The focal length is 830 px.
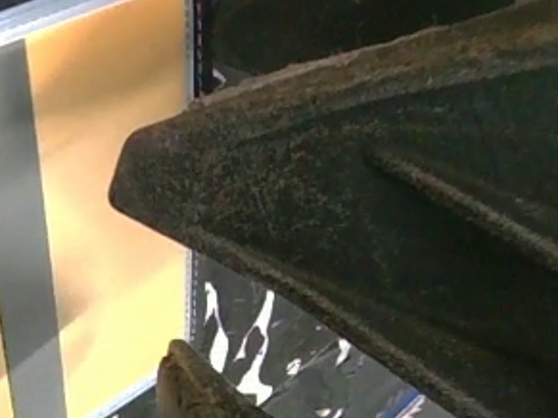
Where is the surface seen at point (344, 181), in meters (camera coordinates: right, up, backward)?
(0.007, 0.003, -0.106)

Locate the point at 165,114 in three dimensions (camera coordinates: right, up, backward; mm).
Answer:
(-22, 18, -162)

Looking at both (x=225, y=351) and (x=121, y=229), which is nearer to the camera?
(x=121, y=229)

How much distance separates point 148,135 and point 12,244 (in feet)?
0.157

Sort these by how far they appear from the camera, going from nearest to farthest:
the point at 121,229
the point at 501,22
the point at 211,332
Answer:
the point at 501,22, the point at 121,229, the point at 211,332

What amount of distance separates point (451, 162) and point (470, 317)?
0.073 ft

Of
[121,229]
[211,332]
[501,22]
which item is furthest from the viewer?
[211,332]

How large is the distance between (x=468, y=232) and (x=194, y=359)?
0.045m

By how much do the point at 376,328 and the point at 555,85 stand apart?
36 millimetres

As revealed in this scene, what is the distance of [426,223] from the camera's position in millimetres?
107

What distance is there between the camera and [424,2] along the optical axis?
160mm

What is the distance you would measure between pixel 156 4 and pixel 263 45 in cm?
2.5

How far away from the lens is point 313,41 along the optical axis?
0.545 ft

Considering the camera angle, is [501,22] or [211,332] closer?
[501,22]

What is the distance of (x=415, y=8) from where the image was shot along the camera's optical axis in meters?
0.161

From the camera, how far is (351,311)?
11.2 cm

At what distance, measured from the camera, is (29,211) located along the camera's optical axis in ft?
0.470

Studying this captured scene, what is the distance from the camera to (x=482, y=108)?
3.88 inches

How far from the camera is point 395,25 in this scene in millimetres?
163

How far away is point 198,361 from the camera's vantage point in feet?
0.411

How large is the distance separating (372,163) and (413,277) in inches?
0.66

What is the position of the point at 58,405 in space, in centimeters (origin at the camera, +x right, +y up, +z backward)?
(-4.6, -4.2, -16.9)
